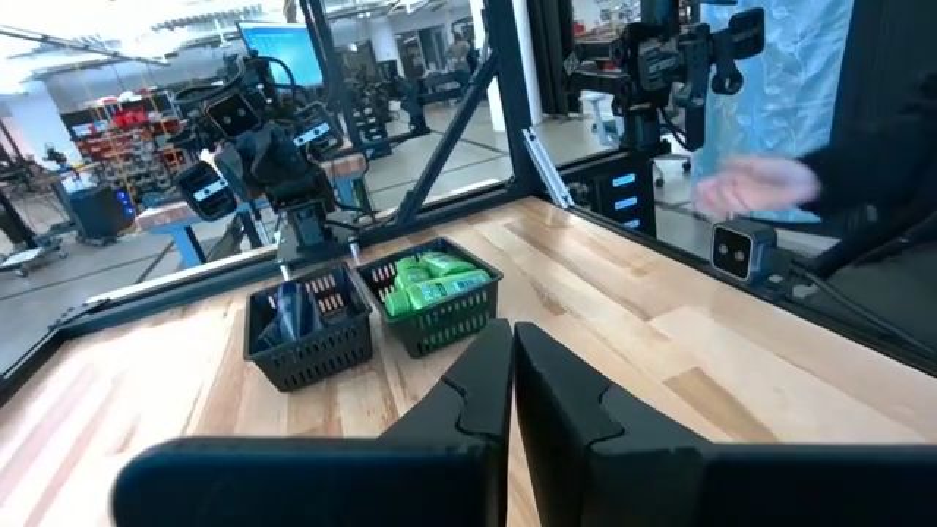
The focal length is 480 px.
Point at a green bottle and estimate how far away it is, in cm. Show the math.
Location: (428, 293)
Opposite edges: (385, 307), (487, 274)
Size in the image = √((487 − 385)² + (307 − 274)²) = 107 px
Actual size ≈ 9.8 cm
Depth = focal length × actual size / size in the image = 480 × 9.8 / 107 = 44.0 cm
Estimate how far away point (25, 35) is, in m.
3.51
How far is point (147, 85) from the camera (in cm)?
381.4
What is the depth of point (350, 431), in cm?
36.0
